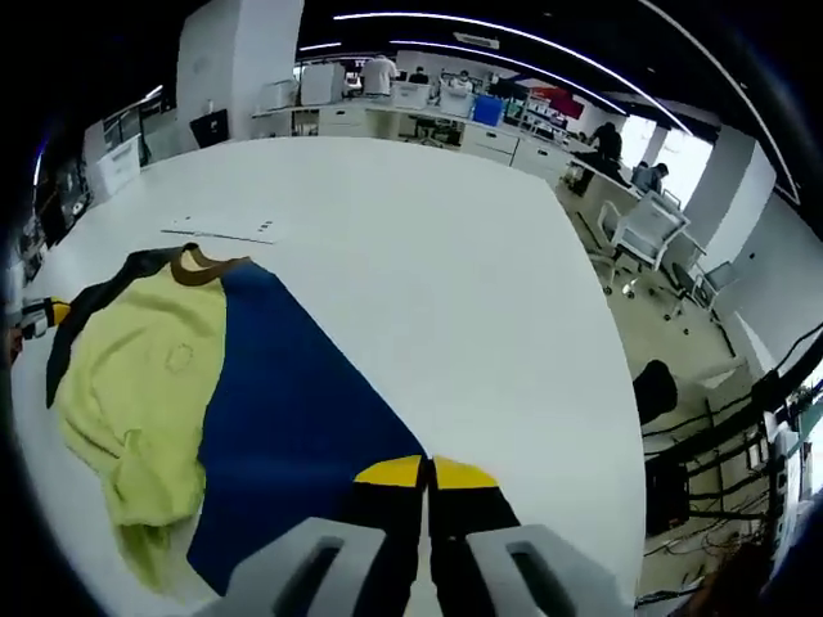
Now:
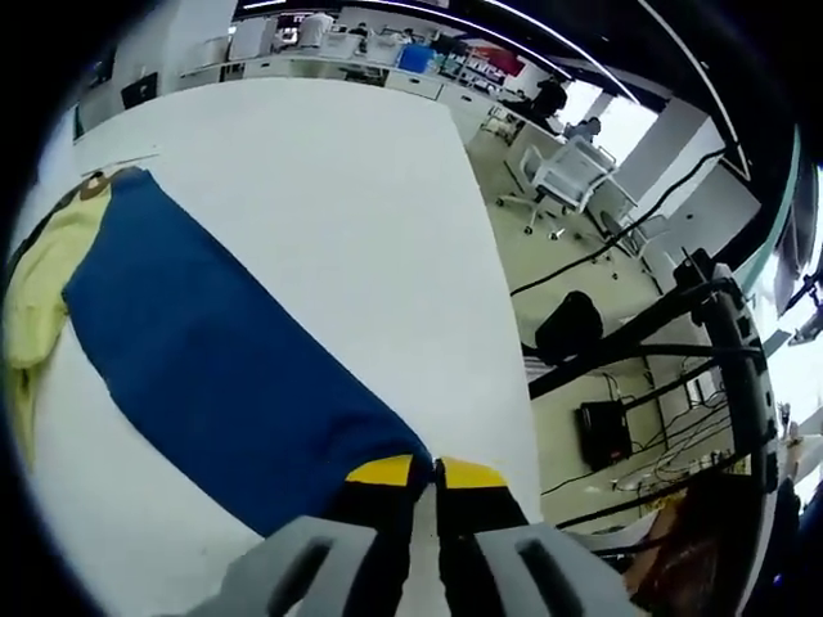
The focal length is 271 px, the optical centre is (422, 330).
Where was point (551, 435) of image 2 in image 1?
hidden
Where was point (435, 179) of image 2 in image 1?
[583, 316]
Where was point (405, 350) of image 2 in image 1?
[584, 514]
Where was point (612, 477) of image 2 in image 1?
[666, 540]
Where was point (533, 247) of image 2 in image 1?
[612, 309]
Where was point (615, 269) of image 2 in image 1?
[686, 323]
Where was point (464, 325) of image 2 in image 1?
[616, 485]
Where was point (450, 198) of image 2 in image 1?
[598, 343]
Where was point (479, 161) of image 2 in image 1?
hidden
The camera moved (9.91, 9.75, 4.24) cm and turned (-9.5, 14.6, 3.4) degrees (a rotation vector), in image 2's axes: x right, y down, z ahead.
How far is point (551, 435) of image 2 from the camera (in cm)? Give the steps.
Same point in image 1: hidden, so can't triangulate
Depth by eye ≈ 105.3 cm
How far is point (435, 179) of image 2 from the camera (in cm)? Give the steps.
Same point in image 1: (583, 316)
Lens distortion: too large to triangulate
Depth by eye ≈ 27.6 cm
